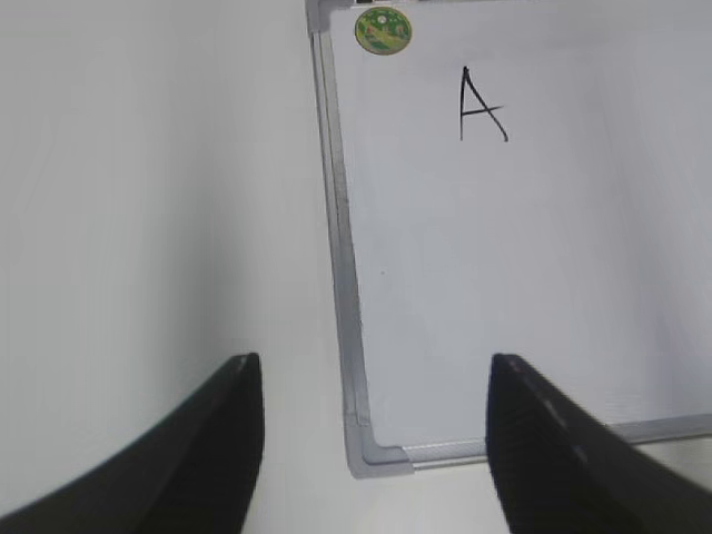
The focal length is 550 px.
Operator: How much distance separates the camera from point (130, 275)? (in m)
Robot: 0.453 m.
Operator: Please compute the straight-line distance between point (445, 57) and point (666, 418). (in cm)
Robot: 36.8 cm
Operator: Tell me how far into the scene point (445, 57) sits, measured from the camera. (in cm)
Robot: Roughly 52.6 cm from the viewpoint.
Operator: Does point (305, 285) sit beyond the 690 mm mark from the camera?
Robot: no
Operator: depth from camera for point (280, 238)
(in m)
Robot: 0.469 m.
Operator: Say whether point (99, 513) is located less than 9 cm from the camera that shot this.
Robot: yes
